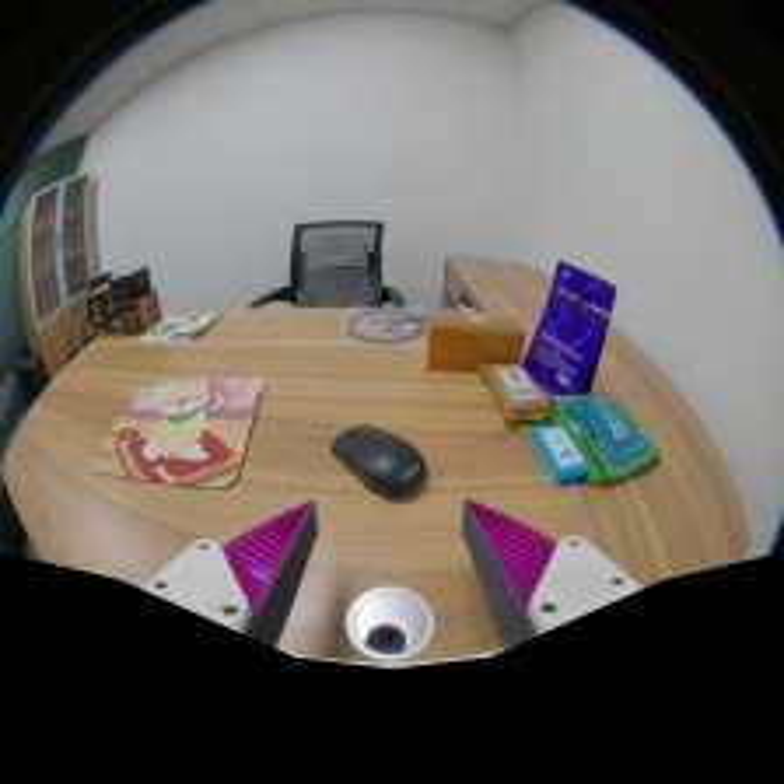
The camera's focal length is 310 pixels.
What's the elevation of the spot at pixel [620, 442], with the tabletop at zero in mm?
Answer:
31
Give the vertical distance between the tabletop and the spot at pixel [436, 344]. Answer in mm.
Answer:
46
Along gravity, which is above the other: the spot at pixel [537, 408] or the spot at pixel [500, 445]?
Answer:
spot at pixel [537, 408]
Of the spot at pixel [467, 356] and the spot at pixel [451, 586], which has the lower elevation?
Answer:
spot at pixel [451, 586]
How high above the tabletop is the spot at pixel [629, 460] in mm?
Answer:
23
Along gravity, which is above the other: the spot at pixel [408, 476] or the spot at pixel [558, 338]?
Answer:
spot at pixel [558, 338]
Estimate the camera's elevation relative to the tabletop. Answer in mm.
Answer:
255
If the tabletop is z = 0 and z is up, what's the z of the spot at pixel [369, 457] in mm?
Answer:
27
